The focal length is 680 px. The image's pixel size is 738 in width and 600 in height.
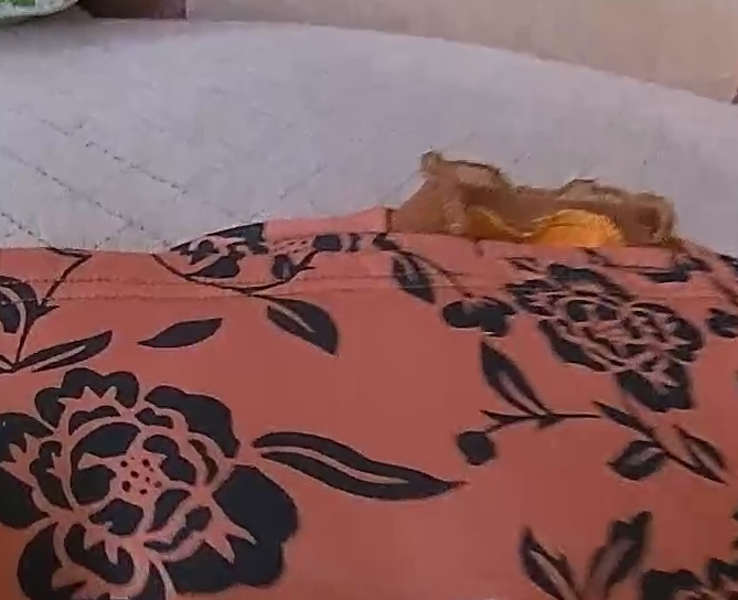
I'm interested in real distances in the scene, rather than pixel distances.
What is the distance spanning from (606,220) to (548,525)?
0.642 feet

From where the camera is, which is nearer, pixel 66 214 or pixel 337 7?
pixel 66 214

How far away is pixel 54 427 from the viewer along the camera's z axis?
0.524 feet

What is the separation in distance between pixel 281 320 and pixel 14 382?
0.08m

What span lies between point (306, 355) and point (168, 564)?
0.255 ft

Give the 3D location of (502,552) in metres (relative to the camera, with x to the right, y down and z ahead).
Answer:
(0.034, 0.060, 0.156)

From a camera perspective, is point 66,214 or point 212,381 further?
point 66,214

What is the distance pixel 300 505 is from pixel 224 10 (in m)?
0.55

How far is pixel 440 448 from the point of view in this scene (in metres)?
0.18

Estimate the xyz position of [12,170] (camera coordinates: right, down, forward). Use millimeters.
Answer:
(-169, -70, 297)

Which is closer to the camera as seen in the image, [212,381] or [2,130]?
[212,381]

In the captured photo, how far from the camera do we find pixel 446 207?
0.28 meters

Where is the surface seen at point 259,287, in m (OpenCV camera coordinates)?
(-0.035, -0.004, 0.222)

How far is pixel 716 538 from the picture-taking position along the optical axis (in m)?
0.17

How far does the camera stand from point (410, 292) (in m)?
0.23

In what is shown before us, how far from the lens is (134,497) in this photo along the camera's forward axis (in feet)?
0.49

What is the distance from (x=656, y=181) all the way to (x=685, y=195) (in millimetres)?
21

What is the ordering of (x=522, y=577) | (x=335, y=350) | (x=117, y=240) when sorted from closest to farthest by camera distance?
1. (x=522, y=577)
2. (x=335, y=350)
3. (x=117, y=240)

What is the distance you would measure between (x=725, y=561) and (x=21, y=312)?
22.0 centimetres

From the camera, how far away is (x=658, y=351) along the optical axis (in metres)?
0.24

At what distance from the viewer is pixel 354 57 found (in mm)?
490

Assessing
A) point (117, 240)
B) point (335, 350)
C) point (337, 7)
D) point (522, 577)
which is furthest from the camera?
point (337, 7)

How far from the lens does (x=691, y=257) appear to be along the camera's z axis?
319 millimetres
